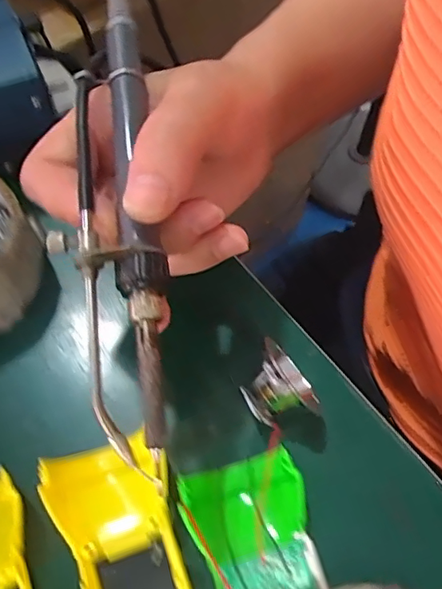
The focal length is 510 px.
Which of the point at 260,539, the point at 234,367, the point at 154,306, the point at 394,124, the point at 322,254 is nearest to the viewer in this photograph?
the point at 154,306

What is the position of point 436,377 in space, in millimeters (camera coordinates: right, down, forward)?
(119, 46, 275)

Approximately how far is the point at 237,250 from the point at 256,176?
70mm

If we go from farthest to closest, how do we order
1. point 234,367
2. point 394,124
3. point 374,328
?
point 374,328 > point 234,367 > point 394,124

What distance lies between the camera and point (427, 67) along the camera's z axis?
0.207 meters

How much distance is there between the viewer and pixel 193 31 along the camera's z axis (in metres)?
0.621

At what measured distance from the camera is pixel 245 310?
0.285 m

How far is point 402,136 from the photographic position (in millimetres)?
226

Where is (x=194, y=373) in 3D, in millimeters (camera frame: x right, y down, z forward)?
(-14, 43, 273)

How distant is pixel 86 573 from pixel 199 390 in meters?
0.100

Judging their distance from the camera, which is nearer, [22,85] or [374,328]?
[22,85]

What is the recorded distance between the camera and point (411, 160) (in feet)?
0.724

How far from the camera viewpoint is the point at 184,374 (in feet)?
0.893

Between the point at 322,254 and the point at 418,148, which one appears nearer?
the point at 418,148

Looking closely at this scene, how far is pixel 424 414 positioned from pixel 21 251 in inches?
9.51

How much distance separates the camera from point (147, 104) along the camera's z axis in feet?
0.714

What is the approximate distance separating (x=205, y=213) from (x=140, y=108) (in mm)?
56

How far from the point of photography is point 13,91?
284 millimetres

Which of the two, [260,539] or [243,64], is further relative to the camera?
[243,64]

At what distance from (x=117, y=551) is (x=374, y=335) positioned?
20.6cm

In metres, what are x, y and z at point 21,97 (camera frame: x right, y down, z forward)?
(-0.111, -0.110, 0.290)

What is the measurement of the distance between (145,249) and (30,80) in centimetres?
16.2

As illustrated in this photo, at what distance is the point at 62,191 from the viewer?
0.649 ft
